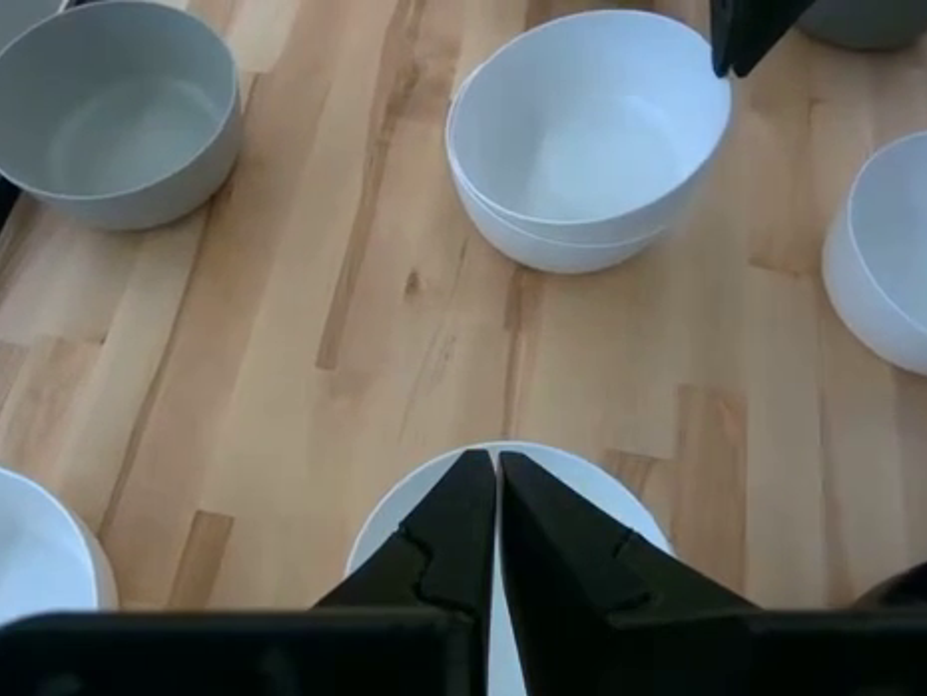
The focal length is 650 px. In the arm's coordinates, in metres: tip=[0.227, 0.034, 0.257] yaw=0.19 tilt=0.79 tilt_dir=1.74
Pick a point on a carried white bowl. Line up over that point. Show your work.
Carried white bowl: pixel (593, 110)
Going straight down, the gripper lands at: (450, 611)
Offset right in the image ~ 0.098 m
Offset up in the image ~ 0.309 m
Image right, in the arm's axes = (cos(yaw), sin(yaw)) = (cos(0.19), sin(0.19)) = (0.982, 0.189)
Image up, in the arm's axes = (-sin(yaw), cos(yaw)) = (-0.189, 0.982)
Move = offset right * image right + offset up * image up = 0.098 * (0.982, 0.189) + 0.309 * (-0.189, 0.982) = (0.038, 0.322) m
Goal = tip + move = (0.227, 0.034) + (0.038, 0.322) = (0.265, 0.356) m
Length of the move = sqrt(0.038**2 + 0.322**2) = 0.324 m
Lined up before the move (within 0.02 m)? 0.324 >= 0.02, so no
